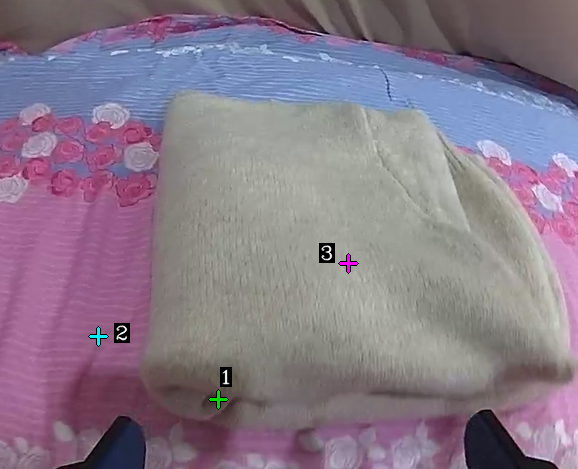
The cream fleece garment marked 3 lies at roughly 21.6 cm from the camera.
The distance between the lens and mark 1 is 20.4 cm.
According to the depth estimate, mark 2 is 26.0 cm from the camera.
